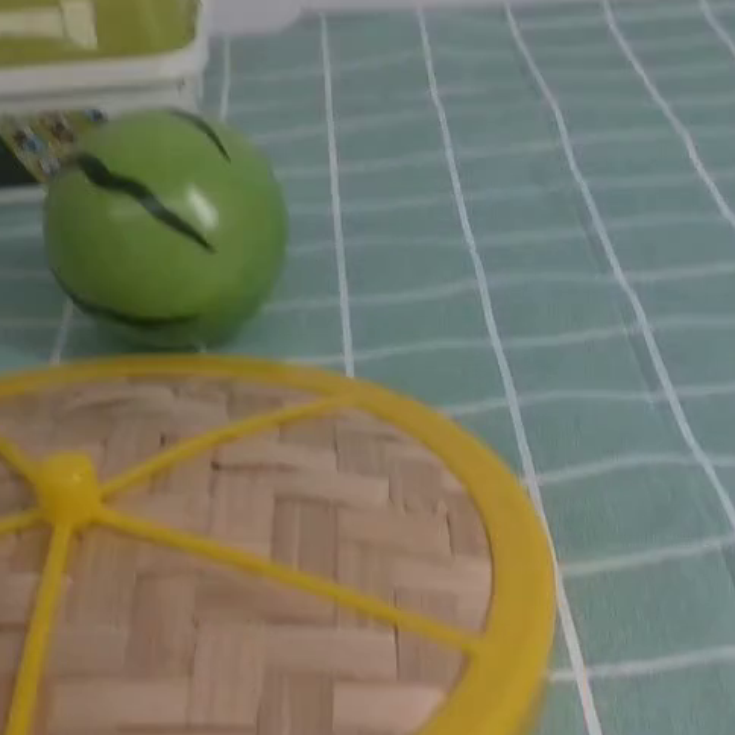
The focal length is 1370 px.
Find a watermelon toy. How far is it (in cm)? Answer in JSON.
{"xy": [167, 202], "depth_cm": 41.0}
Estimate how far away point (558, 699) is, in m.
0.315
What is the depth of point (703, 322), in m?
0.443
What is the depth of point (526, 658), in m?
0.300
